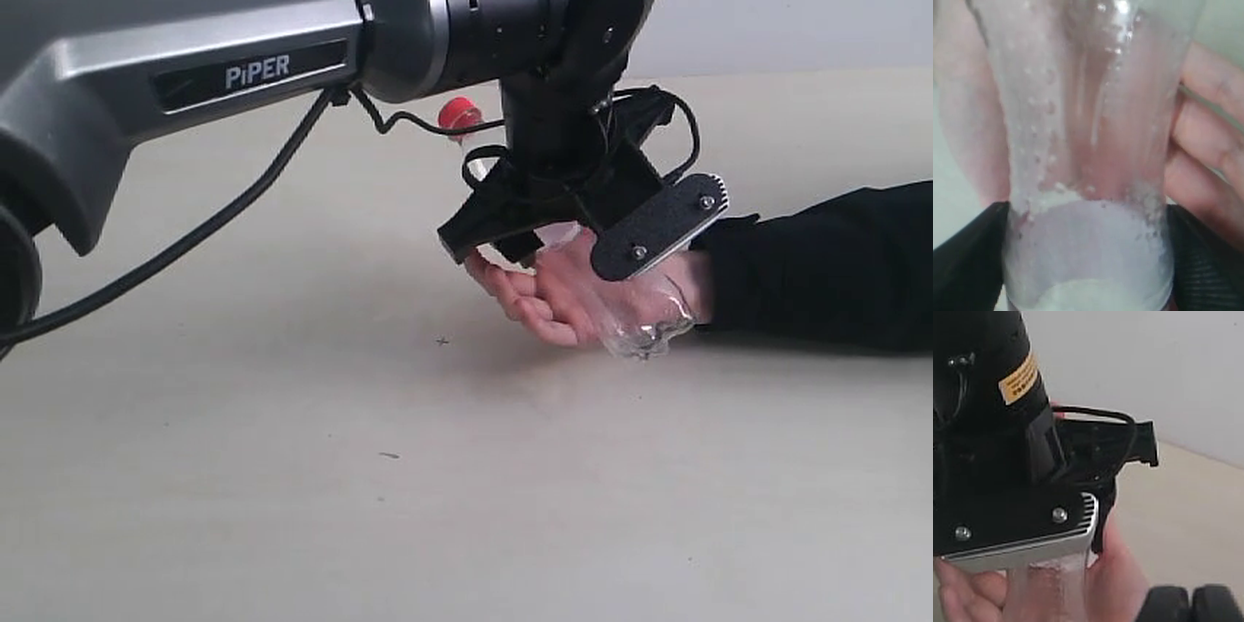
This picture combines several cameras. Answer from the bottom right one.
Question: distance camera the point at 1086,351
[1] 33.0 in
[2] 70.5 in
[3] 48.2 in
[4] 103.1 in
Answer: 1

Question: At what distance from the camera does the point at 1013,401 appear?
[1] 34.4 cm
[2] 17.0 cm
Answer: 1

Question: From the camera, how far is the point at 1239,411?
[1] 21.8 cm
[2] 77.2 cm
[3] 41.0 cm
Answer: 2

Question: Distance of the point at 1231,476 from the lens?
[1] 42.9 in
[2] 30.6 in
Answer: 2

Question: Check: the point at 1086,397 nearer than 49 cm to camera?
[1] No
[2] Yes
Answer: 1

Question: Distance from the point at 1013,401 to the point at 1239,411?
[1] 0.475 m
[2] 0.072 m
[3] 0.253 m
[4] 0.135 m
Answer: 1

